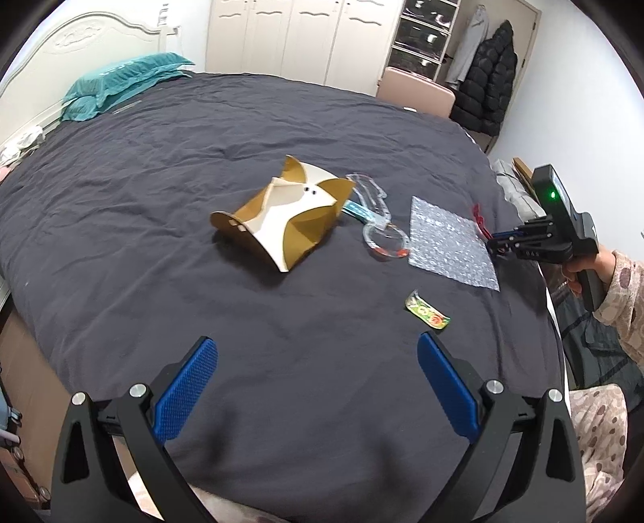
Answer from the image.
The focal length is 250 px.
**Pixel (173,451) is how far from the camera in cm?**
Its depth is about 11.6 cm.

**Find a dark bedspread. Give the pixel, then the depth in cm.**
(201,169), 32.9 cm

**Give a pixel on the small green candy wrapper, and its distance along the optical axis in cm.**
(427,311), 22.9 cm

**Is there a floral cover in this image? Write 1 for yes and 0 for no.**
0

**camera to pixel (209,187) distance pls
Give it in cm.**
It's 30.3 cm away.

